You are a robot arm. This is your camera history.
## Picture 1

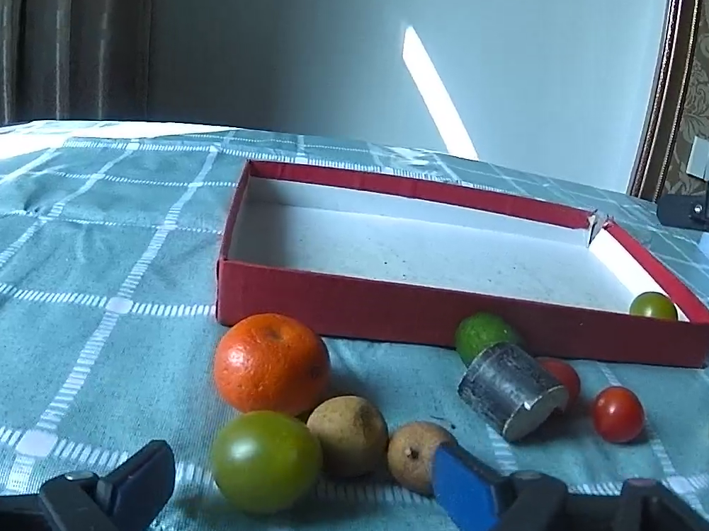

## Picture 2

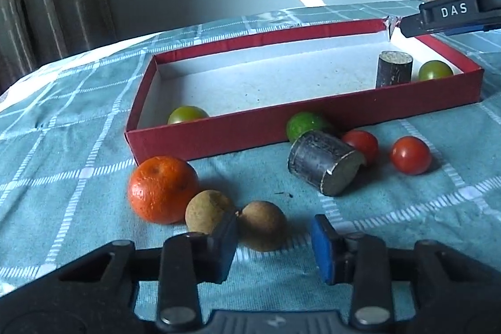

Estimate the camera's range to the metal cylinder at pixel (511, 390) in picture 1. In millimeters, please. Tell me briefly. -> Looks like 199mm.
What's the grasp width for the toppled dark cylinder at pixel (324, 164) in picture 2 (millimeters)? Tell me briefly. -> Probably around 43mm.
